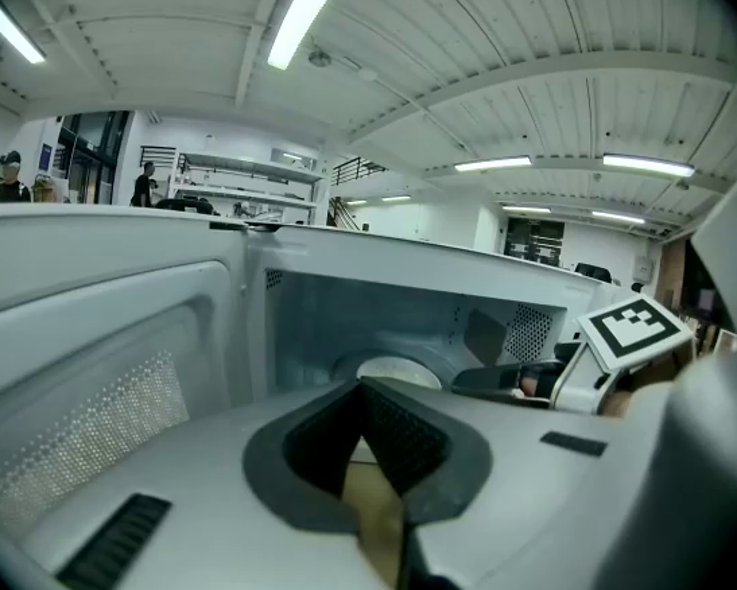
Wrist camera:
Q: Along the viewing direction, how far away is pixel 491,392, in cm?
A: 14.6 centimetres
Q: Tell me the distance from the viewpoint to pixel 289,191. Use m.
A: 2.800 metres
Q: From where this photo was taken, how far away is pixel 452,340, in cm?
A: 41.1 centimetres
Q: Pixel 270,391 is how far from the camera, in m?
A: 0.181 metres
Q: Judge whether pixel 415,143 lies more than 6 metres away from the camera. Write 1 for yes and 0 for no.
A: 0
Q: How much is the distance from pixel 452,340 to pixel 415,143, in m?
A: 3.921 metres
